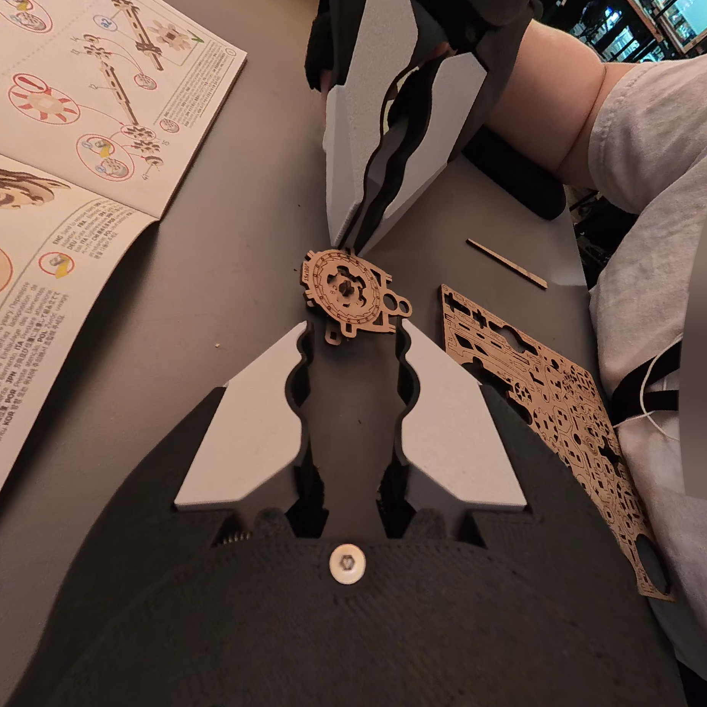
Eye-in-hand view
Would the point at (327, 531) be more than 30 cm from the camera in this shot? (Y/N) N
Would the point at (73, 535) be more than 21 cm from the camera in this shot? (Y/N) N
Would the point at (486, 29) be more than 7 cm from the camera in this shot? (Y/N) Y
